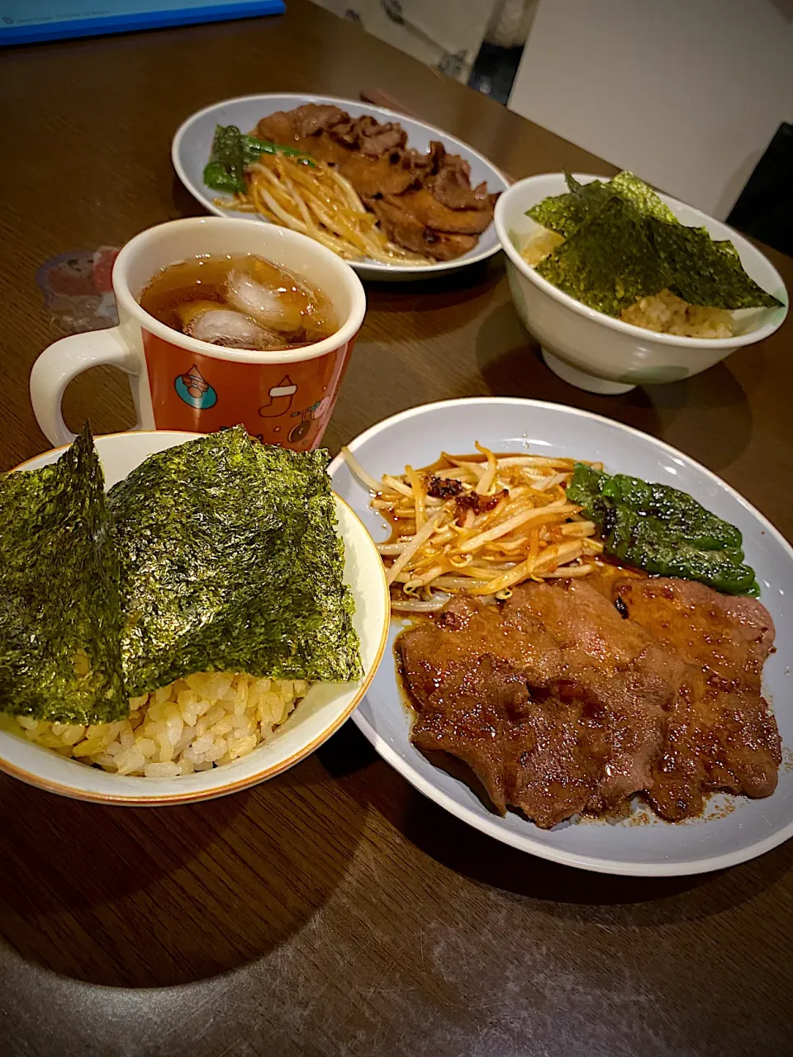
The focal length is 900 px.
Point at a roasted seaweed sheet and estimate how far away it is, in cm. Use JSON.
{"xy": [231, 565], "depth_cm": 25.1}
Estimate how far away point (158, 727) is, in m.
0.247
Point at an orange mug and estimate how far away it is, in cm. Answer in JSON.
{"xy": [205, 366], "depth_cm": 29.1}
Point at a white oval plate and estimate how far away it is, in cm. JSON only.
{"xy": [259, 106], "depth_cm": 55.3}
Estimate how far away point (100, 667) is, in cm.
23.2
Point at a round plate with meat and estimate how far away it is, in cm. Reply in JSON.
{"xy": [371, 164], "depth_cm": 53.4}
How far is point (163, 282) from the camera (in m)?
0.318
